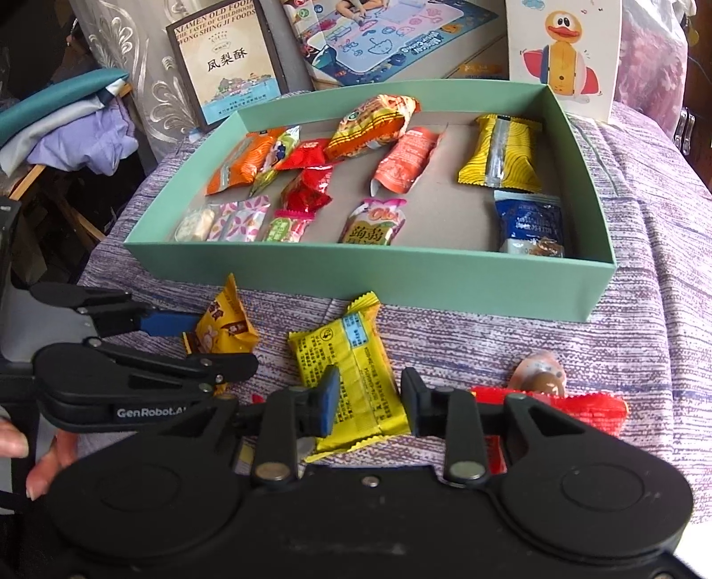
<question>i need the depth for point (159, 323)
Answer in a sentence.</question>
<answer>The distance from the camera to point (159, 323) is 19.6 centimeters.</answer>
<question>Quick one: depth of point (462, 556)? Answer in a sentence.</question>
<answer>The distance between the lens and point (462, 556) is 3.5 centimeters.</answer>
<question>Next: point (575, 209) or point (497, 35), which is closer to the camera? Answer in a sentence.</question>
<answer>In this photo, of point (575, 209) and point (497, 35), the one closer to the camera is point (575, 209).</answer>
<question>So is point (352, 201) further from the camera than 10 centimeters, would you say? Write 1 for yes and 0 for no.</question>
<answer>1</answer>
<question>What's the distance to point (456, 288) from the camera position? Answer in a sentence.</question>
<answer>Along the camera's viewing axis, point (456, 288) is 18.2 centimeters out.</answer>
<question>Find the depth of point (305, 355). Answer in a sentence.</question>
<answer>The z-distance from the camera to point (305, 355) is 18.5 centimeters.</answer>
